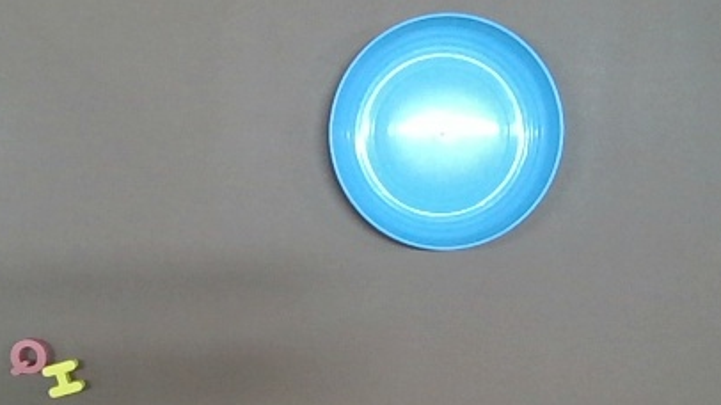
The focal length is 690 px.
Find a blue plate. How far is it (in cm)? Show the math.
Pixel: (446, 119)
Edge pixels: (362, 215), (529, 48)
Apparent size = sqrt((529 - 362)^2 + (215 - 48)^2) = 236 px
Real size: about 19.7 cm
Distance = focal length * real size / apparent size = 690 * 19.7 / 236 = 57.6 cm
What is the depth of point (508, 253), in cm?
61.2
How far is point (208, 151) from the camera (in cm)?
60.7
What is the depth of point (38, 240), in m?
0.618
